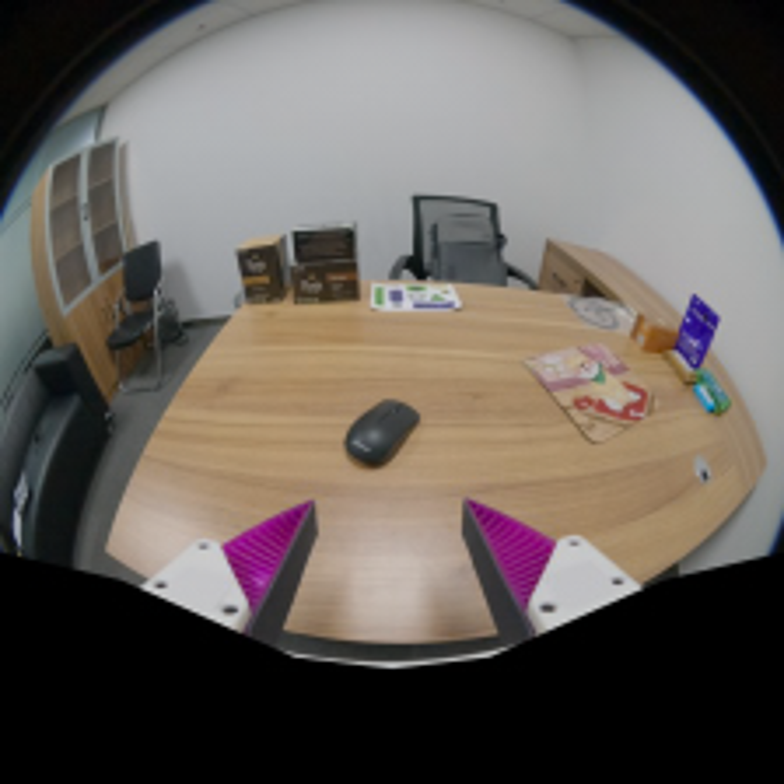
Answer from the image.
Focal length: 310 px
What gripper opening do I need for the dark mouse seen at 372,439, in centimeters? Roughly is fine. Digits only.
5
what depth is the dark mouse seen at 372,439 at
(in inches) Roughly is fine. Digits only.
14
